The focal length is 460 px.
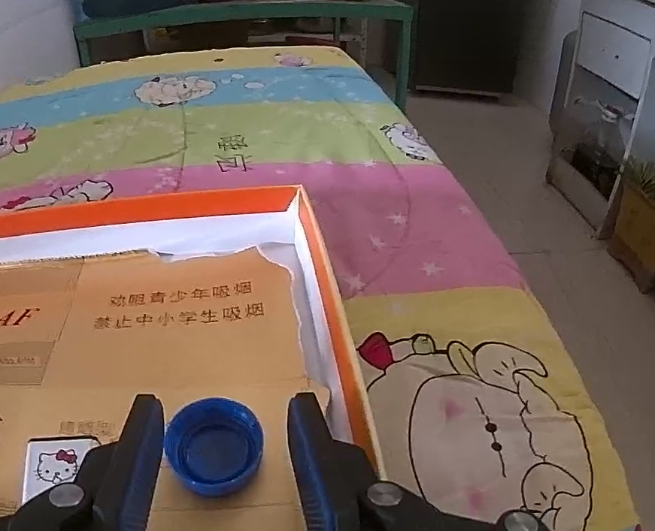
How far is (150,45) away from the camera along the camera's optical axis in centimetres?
161.8

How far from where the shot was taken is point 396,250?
24.2cm

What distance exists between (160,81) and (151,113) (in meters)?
0.108

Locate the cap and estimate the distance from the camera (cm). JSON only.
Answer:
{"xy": [214, 445], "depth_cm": 13.5}

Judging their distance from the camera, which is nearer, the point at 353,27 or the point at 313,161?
the point at 313,161

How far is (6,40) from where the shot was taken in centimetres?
55.4

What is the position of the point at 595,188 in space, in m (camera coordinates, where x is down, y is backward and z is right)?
(-0.242, -1.263, 0.857)

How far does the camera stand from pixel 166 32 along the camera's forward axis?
5.436ft

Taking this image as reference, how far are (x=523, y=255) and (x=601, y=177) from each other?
0.442 metres

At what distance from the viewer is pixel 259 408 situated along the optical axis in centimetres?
15.5

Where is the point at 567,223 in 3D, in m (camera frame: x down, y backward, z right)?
(-0.135, -1.302, 0.758)

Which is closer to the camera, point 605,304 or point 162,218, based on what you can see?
point 162,218

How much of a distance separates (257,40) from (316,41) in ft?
0.758

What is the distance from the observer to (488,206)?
1.337 meters

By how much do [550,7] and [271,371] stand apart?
2382mm

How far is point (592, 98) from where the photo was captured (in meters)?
1.249

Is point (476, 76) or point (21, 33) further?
point (476, 76)

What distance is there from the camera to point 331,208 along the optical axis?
0.269 metres
